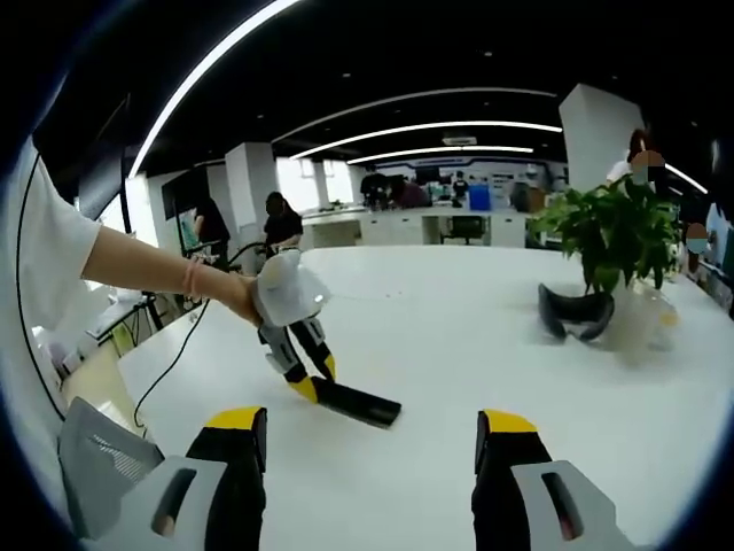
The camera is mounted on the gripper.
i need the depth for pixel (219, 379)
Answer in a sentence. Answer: The distance from the camera to pixel (219, 379) comes out to 37.8 centimeters.
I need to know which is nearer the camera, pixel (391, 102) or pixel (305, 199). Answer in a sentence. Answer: Depth-wise, of pixel (391, 102) and pixel (305, 199), the nearer is pixel (391, 102).
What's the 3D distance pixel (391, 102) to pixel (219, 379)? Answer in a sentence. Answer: The distance separating pixel (391, 102) and pixel (219, 379) is roughly 375.1 centimeters.
